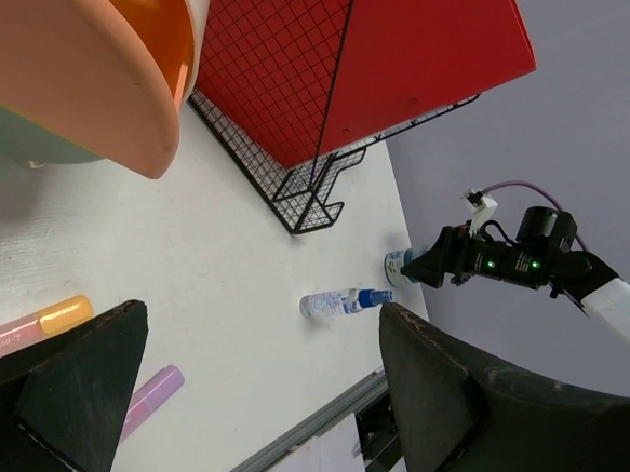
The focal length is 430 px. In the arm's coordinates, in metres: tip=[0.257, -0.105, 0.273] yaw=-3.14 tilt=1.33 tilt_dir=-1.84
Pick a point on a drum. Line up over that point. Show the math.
Drum: pixel (79, 86)
Spot straight below the gripper: (12, 358)
Offset right in the picture ~ -0.057 m (measured parallel to the ground, though from here the point appears right of the landing spot)
Offset up in the picture ~ 0.090 m
Picture right, in the arm's axes = (cos(yaw), sin(yaw)) = (cos(-3.14), sin(-3.14)) = (-1.000, -0.002)
Picture up, in the arm's axes = (-sin(yaw), cos(yaw)) = (0.002, -1.000)
Move = offset right * picture right + offset up * picture up = -0.057 * (-1.000, -0.002) + 0.090 * (0.002, -1.000) = (0.057, -0.090) m
New position = tip + move = (0.257, -0.105) + (0.057, -0.090) = (0.314, -0.195) m
Distance to move = sqrt(0.057**2 + (-0.090)**2) = 0.107 m
Lined up before moving (within 0.02 m)? 0.107 >= 0.02, so no
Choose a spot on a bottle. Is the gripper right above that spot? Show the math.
Bottle: pixel (344, 304)
Spot straight below the gripper: (12, 358)
Offset right in the picture ~ 0.338 m
Offset up in the picture ~ 0.090 m
Picture right, in the arm's axes = (cos(yaw), sin(yaw)) = (cos(-3.14), sin(-3.14)) = (-1.000, -0.002)
Picture up, in the arm's axes = (-sin(yaw), cos(yaw)) = (0.002, -1.000)
Move = offset right * picture right + offset up * picture up = 0.338 * (-1.000, -0.002) + 0.090 * (0.002, -1.000) = (-0.338, -0.091) m
New position = tip + move = (0.257, -0.105) + (-0.338, -0.091) = (-0.081, -0.196) m
Distance to move = sqrt((-0.338)**2 + (-0.091)**2) = 0.350 m
Lined up (within 0.02 m)? 0.350 >= 0.02, so no
